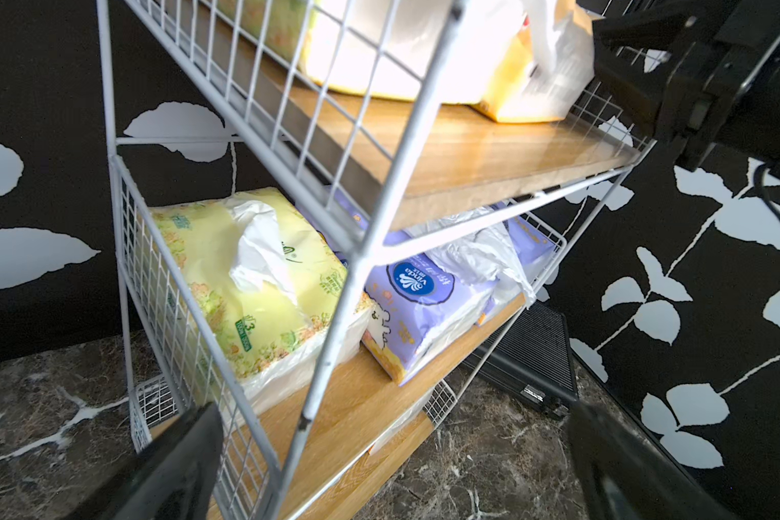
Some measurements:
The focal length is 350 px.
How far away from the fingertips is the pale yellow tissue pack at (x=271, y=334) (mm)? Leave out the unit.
97
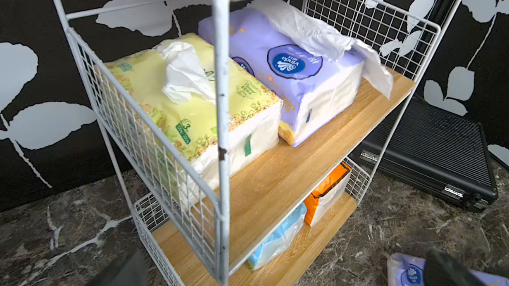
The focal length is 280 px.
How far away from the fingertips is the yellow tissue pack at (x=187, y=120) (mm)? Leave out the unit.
118
